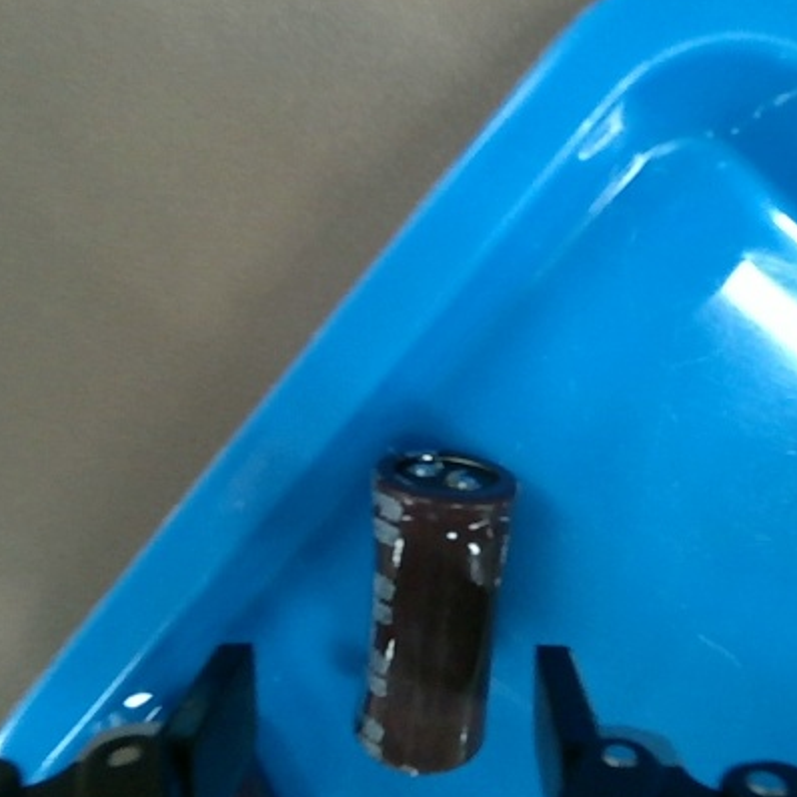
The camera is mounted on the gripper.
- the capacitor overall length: 2.5 inches
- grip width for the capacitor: 0.9 inches
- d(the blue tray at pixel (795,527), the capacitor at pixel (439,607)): 3.1 inches
